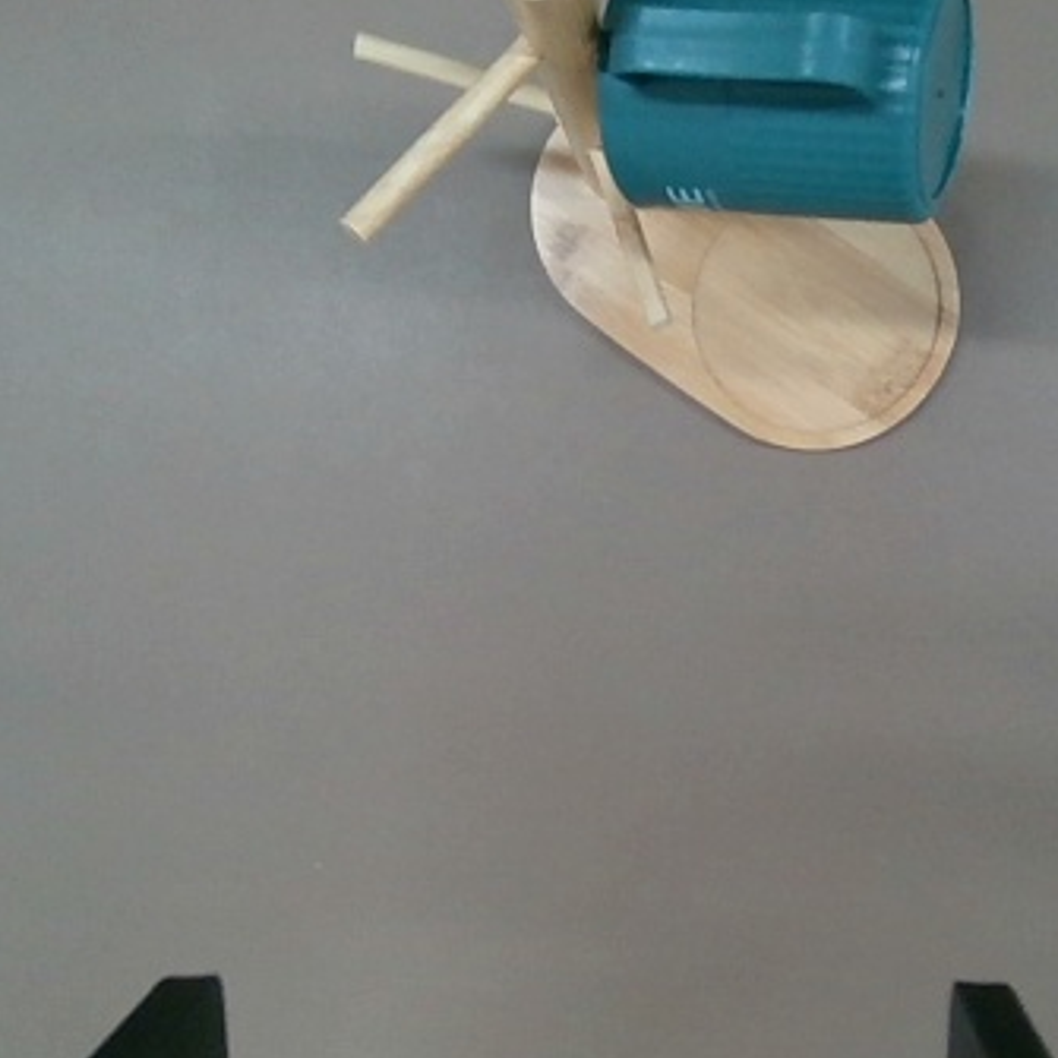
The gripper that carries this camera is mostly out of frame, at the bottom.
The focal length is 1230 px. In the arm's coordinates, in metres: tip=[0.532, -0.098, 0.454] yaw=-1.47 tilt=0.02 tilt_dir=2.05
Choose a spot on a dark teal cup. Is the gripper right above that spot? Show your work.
Dark teal cup: at (775, 80)
Where the gripper would land: (661, 627)
Gap right in the picture ≈ 0.040 m
Gap up in the picture ≈ 0.188 m
Picture right, in the arm's axes = (cos(yaw), sin(yaw)) = (cos(-1.47), sin(-1.47)) = (0.101, -0.995)
Picture up, in the arm's axes = (-sin(yaw), cos(yaw)) = (0.995, 0.101)
Move = gap right × picture right + gap up × picture up = 0.040 × (0.101, -0.995) + 0.188 × (0.995, 0.101) = (0.191, -0.021) m
Goal = tip + move = (0.532, -0.098) + (0.191, -0.021) = (0.723, -0.119) m
Distance to move = √(0.191² + (-0.021)²) = 0.192 m
Lined up (within 0.02 m)? 0.192 ≥ 0.02, so no
